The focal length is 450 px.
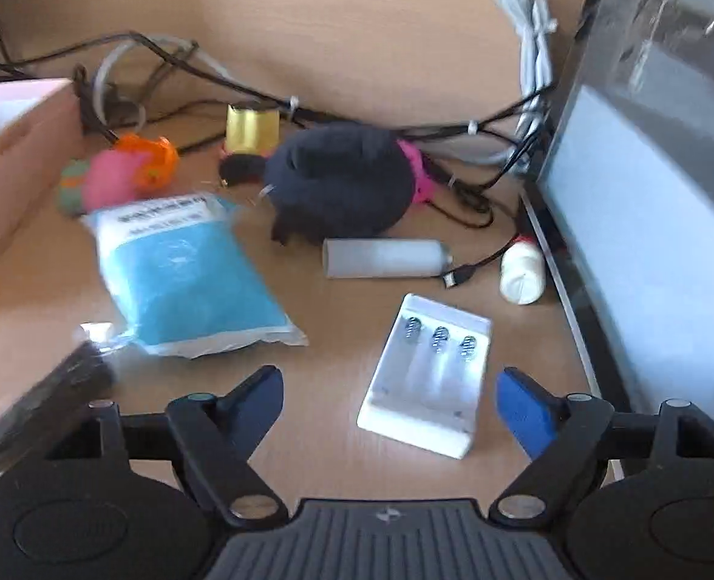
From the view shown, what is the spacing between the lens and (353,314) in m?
0.240

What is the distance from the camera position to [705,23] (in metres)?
0.186

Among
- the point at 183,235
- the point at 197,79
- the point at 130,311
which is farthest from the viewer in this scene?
the point at 197,79

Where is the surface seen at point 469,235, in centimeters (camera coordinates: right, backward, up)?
(8.0, -31.4, 3.9)

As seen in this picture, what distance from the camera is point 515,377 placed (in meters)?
0.120

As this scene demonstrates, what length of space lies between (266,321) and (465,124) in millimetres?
246

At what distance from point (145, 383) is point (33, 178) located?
0.193 meters

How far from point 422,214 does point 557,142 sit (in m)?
0.114

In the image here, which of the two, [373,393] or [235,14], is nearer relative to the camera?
[373,393]

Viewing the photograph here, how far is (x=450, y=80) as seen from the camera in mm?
350

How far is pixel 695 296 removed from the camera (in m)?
0.144

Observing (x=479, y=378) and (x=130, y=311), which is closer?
(x=130, y=311)

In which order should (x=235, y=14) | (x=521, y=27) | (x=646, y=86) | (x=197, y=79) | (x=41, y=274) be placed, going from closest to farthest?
(x=41, y=274) < (x=646, y=86) < (x=521, y=27) < (x=235, y=14) < (x=197, y=79)

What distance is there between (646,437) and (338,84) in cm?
36.7

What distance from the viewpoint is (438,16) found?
1.037 feet

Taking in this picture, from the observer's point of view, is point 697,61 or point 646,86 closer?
point 697,61

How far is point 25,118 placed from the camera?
23.0 centimetres

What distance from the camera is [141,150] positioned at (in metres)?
0.276

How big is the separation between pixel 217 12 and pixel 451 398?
36.0 cm

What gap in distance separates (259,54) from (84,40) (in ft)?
0.642

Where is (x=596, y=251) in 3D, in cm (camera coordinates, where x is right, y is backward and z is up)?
(13.6, -23.2, 2.1)

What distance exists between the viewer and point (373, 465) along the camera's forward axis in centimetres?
17.8

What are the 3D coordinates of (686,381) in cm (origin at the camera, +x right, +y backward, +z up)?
(12.9, -14.2, -3.8)
